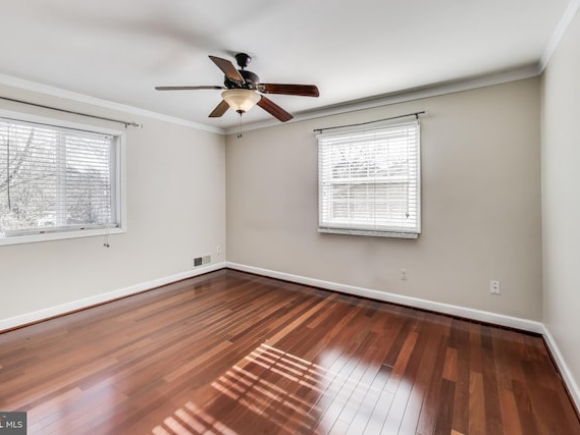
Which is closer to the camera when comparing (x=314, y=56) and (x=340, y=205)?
(x=314, y=56)

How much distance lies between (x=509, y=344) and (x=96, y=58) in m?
4.29

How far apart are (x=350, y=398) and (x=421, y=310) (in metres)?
1.78

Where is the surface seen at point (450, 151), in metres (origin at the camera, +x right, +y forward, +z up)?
(1.69, 3.01, 0.70)

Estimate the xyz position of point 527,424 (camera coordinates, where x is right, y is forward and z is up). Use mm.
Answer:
(1324, 1603, -1156)

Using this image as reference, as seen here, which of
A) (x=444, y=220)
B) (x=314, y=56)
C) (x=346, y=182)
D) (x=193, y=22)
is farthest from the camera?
(x=346, y=182)

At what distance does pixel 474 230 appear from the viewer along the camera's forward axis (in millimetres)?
2901

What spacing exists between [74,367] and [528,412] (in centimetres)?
306

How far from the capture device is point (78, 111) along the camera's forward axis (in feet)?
10.1

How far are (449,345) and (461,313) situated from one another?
704mm

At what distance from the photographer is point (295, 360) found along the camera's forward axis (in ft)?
7.27

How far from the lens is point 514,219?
107 inches

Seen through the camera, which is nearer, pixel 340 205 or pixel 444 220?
pixel 444 220

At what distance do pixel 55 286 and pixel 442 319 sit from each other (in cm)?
415

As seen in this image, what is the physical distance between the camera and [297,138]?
410 cm

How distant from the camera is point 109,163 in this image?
3482mm

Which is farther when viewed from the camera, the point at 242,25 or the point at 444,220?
the point at 444,220

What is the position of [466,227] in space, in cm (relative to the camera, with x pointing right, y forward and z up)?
(181, 294, -10)

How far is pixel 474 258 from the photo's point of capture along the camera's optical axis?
2909 millimetres

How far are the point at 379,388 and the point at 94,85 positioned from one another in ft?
12.4

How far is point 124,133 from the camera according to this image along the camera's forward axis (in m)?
3.51

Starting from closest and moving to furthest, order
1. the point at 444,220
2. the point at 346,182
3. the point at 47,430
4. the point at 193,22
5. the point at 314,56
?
the point at 47,430 → the point at 193,22 → the point at 314,56 → the point at 444,220 → the point at 346,182

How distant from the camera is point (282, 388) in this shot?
1.88 metres
